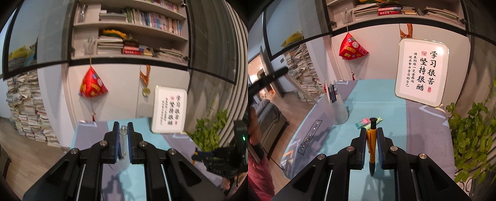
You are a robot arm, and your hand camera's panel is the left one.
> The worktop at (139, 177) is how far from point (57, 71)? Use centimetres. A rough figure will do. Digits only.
71
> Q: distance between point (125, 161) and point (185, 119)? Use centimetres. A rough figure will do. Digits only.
99
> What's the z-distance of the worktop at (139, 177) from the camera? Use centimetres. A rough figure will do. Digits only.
24
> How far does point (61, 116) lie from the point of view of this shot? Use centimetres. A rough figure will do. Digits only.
62
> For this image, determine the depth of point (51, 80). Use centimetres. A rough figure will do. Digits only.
50
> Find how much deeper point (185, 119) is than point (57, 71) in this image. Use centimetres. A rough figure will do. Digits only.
44
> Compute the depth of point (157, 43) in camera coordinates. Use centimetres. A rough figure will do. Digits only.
82
